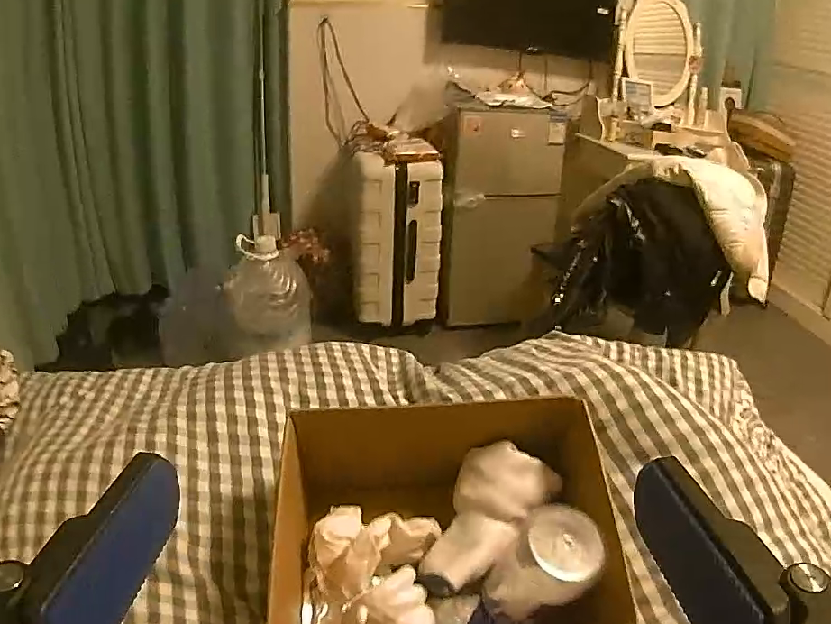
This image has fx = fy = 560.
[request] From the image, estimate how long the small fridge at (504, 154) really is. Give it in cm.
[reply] My estimate is 79.8 centimetres.
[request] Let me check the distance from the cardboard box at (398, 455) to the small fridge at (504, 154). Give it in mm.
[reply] About 1557 millimetres apart.
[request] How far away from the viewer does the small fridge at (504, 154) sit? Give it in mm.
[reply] It's about 1814 millimetres away.
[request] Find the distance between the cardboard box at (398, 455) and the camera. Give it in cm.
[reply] 42.6 centimetres from the camera.
